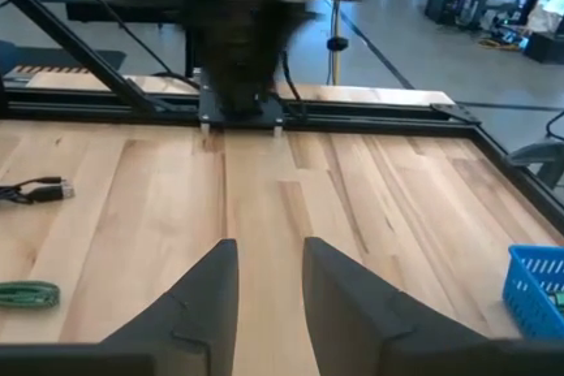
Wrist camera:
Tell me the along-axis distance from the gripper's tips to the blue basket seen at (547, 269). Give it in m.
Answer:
0.23 metres more.
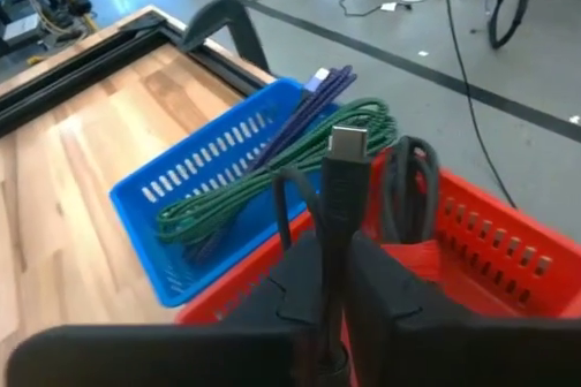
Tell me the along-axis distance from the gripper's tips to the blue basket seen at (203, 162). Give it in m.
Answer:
0.17 metres more.
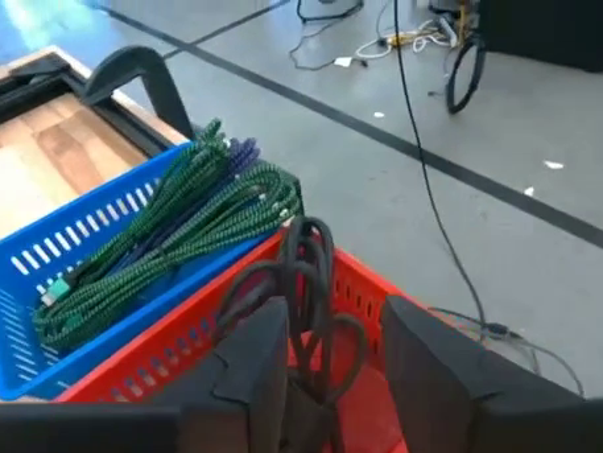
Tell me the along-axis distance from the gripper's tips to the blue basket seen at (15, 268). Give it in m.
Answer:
0.14 metres more.
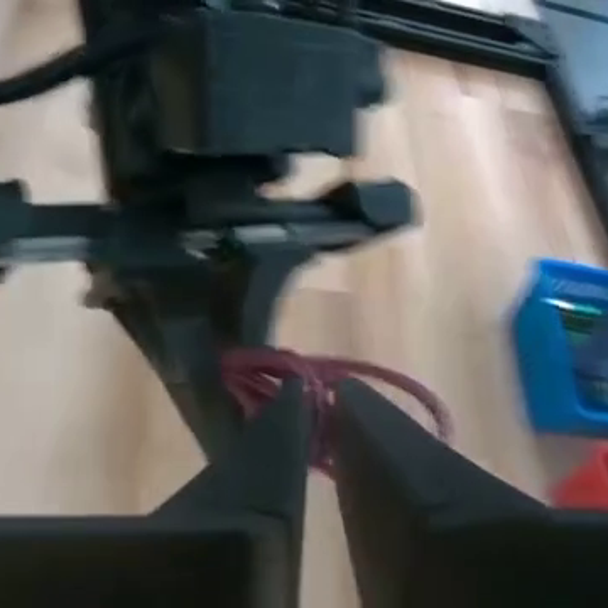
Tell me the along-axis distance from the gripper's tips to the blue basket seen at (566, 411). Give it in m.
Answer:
0.19 metres more.
